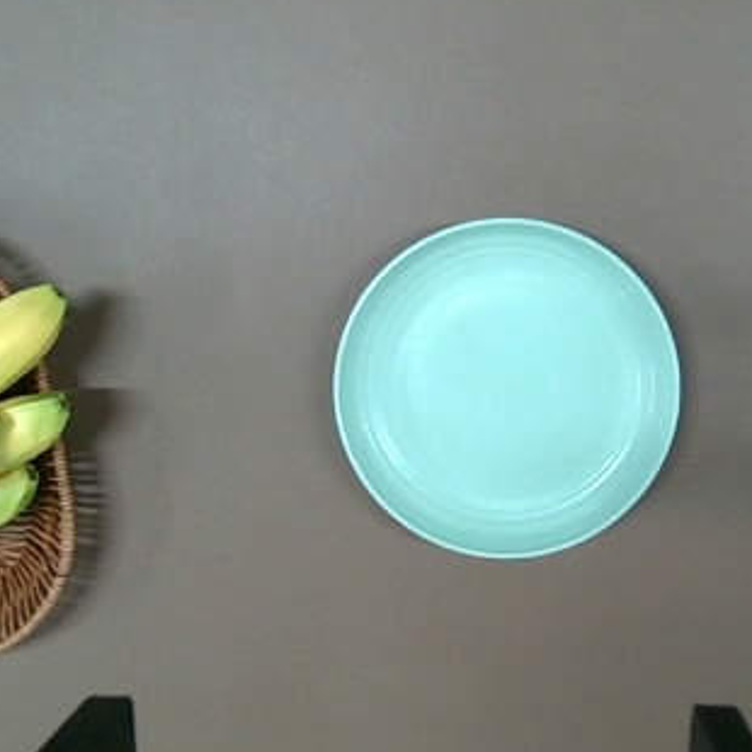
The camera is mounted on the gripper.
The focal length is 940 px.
The width of the pale mint-green plate located at (505, 357) is 19.8 cm.
The distance between the camera and the pale mint-green plate located at (505, 357) comes out to 55.8 cm.
